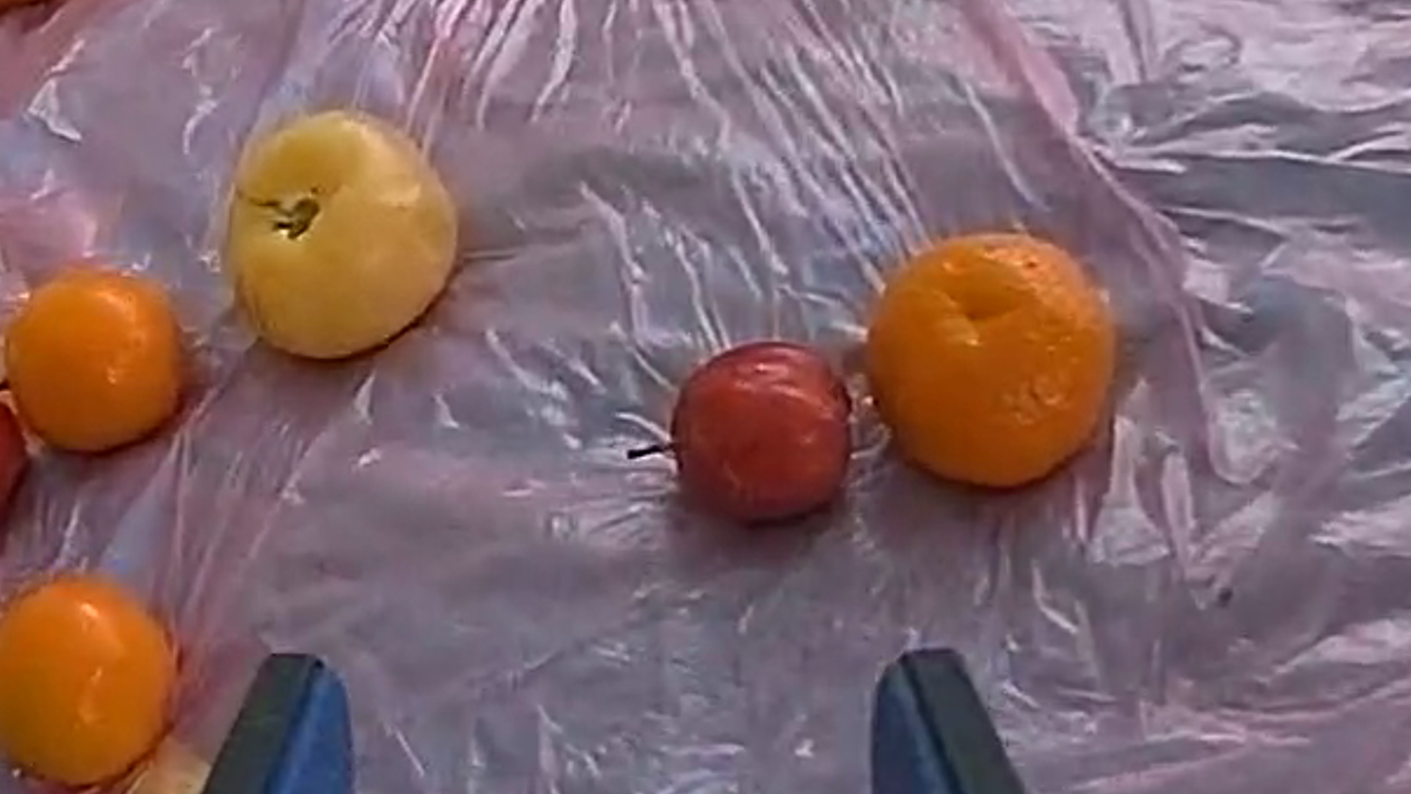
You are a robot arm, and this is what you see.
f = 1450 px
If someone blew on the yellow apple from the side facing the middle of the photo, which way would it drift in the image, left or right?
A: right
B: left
B
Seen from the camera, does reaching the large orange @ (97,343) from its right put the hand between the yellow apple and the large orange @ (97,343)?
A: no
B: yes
B
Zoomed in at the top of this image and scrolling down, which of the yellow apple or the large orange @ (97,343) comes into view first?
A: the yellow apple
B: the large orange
A
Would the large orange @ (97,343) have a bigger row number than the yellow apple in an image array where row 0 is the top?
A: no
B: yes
B
